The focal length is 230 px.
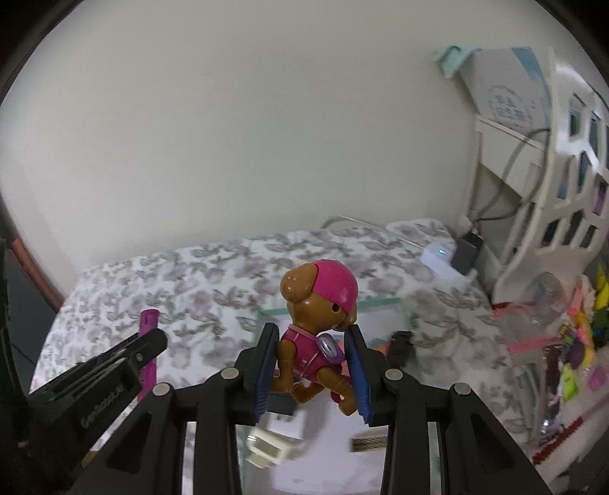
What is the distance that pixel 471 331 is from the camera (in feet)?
1.022

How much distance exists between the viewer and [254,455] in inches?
8.43

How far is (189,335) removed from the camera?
387 millimetres

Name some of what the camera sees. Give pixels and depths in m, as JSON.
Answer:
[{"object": "toy dog", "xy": [318, 331], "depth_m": 0.116}]

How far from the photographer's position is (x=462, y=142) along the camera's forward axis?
411mm

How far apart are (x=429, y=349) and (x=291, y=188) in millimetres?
431

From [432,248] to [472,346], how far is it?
0.204 m

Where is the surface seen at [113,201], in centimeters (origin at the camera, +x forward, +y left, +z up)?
(50.6, 59.5, 20.2)

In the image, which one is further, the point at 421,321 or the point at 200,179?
the point at 200,179

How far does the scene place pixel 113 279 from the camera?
553 millimetres

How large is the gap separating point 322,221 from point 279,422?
0.456m

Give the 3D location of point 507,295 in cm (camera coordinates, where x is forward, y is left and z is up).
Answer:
(33.0, -38.4, -5.2)

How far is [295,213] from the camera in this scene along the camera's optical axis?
558 millimetres

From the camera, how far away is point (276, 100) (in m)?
0.381

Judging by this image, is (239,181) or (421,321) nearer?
(421,321)

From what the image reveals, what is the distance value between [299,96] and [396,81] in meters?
0.204

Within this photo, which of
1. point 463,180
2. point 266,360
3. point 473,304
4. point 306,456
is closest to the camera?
point 266,360

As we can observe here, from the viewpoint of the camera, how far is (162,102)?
35.0cm
